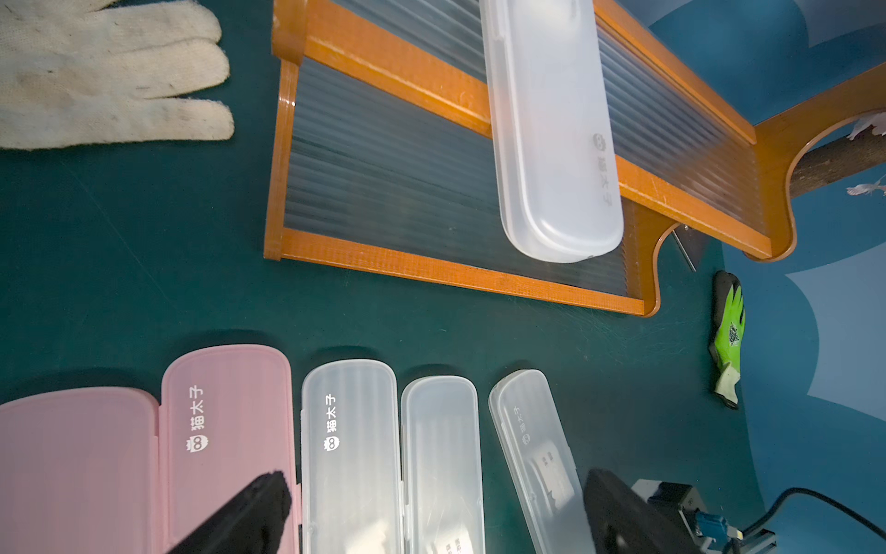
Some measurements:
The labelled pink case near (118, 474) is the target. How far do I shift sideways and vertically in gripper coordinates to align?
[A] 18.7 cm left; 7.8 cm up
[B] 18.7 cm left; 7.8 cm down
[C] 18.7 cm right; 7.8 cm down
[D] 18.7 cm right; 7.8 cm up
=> [B] 18.7 cm left; 7.8 cm down
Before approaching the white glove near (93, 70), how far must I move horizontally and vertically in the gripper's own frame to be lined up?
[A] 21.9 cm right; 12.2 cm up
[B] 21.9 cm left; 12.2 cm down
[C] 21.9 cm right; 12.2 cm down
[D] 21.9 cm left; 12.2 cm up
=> [D] 21.9 cm left; 12.2 cm up
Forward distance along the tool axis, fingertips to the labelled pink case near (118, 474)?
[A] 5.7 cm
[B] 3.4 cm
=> [A] 5.7 cm
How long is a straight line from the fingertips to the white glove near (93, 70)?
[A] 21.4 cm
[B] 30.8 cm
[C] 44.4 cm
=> [B] 30.8 cm
